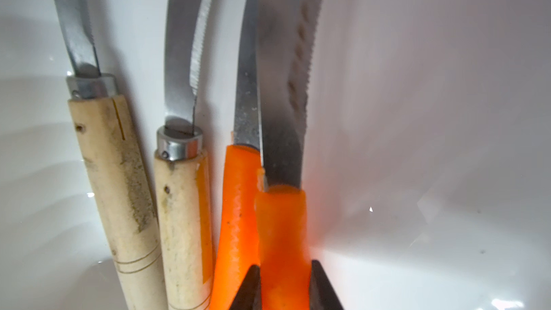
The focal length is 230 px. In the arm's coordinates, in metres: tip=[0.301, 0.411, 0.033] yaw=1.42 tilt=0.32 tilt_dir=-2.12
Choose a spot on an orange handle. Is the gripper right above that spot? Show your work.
Orange handle: at (280, 205)
Going straight down, the gripper lands at: (287, 277)
Offset right in the image: about 0.000 m
Offset up in the image: about 0.037 m
Image right, in the arm's axes = (cos(yaw), sin(yaw)) = (cos(1.42), sin(1.42)) = (0.150, 0.989)
Image up, in the arm's axes = (-sin(yaw), cos(yaw)) = (-0.989, 0.150)
Move = offset right * image right + offset up * image up = 0.000 * (0.150, 0.989) + 0.037 * (-0.989, 0.150) = (-0.037, 0.006) m
New position = tip + move = (0.301, 0.411) + (-0.037, 0.006) = (0.264, 0.417) m
Distance to move = sqrt((-0.037)^2 + 0.006^2) = 0.037 m
Lined up (within 0.02 m)? 0.037 >= 0.02, so no
